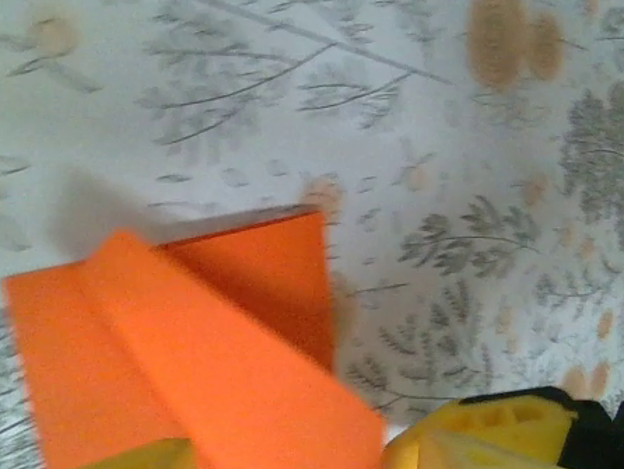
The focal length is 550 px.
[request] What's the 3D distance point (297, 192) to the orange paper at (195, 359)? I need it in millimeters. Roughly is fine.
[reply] Approximately 61 mm.
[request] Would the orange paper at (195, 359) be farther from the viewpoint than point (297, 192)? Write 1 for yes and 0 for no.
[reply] 0
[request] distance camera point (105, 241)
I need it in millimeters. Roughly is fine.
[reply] Close to 134 mm.
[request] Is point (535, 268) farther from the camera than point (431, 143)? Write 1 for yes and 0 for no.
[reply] 1
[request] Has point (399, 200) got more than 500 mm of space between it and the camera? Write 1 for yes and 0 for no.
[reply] 0
